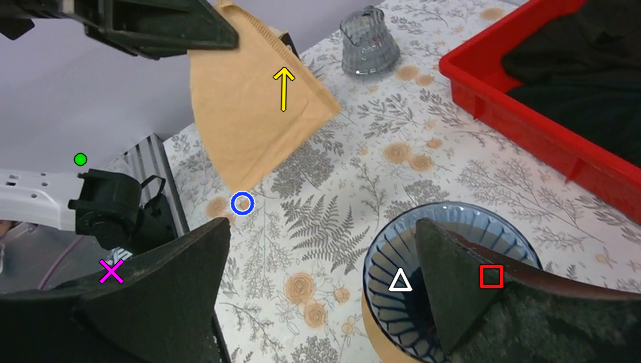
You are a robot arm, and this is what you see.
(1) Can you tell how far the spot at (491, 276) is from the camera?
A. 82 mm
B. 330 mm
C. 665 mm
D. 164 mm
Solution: A
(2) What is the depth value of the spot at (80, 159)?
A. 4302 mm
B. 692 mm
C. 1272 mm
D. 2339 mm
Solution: B
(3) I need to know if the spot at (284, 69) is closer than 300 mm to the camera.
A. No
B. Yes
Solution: B
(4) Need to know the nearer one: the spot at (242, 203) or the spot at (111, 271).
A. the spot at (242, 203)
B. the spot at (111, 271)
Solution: B
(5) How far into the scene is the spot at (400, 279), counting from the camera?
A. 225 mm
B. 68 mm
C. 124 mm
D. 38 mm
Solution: A
